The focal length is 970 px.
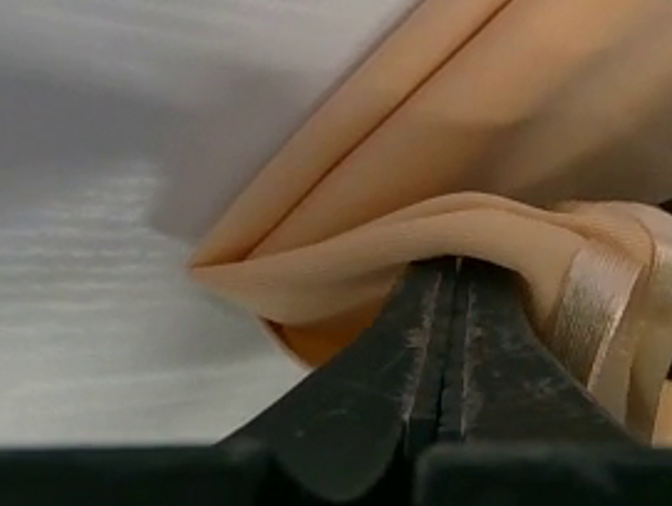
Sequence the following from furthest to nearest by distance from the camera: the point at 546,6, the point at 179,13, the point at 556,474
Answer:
the point at 546,6 → the point at 179,13 → the point at 556,474

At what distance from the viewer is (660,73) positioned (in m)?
0.184

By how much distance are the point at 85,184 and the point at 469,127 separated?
2.55 inches

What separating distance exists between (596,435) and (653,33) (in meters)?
0.121

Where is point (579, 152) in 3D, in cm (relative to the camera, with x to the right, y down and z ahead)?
(4.8, -2.0, 18.7)

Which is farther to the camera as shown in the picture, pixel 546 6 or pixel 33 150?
pixel 546 6

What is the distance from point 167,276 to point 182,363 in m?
0.020

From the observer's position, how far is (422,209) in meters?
0.147

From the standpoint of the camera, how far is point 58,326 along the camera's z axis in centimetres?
16.2

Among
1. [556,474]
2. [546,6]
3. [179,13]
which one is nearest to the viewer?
[556,474]

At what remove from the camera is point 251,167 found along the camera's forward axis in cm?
16.1

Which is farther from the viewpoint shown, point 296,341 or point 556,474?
point 296,341

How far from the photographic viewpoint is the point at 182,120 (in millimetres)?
150

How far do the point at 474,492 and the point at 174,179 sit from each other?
0.416 feet

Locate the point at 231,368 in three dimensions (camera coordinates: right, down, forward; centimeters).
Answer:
(-1.8, 2.1, 18.7)

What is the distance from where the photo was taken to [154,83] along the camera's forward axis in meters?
0.144

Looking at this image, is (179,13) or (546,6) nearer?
(179,13)

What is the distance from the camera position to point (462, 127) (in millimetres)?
170

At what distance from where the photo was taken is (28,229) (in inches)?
5.88

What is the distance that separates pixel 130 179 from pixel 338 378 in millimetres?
68

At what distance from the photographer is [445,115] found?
0.167m

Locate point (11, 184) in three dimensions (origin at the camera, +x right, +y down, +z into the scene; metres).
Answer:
(-0.045, -0.010, 0.144)

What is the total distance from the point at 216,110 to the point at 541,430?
0.287 ft
